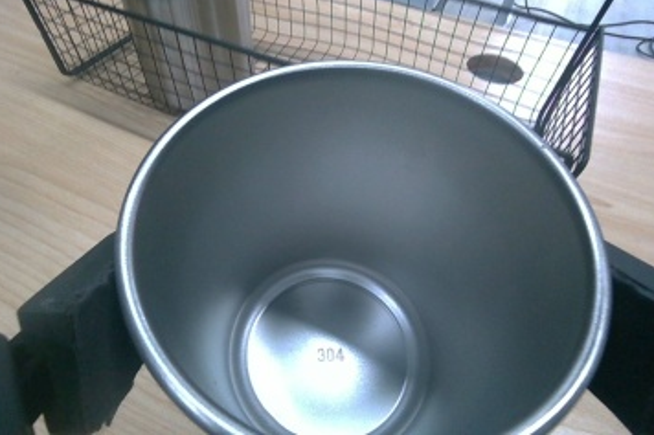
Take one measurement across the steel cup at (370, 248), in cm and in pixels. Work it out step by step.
True size ~ 8.0 cm
Opposite edges: (116, 248), (605, 248)
Size in pixels = 605 - 116 = 489 px
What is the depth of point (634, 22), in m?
1.76
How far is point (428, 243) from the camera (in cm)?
10.0
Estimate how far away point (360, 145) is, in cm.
9.5
